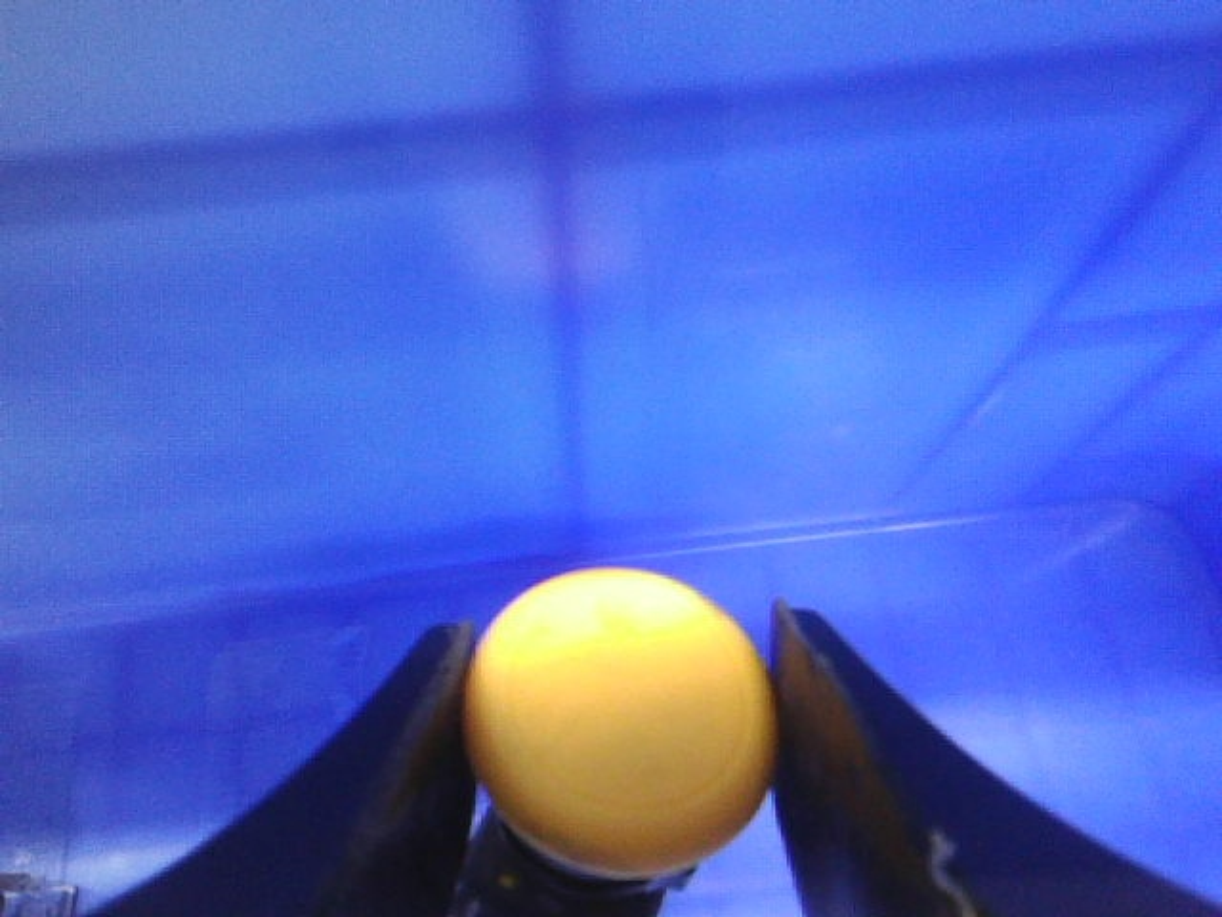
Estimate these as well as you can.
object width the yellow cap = 3.4 cm.
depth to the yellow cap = 9.9 cm.
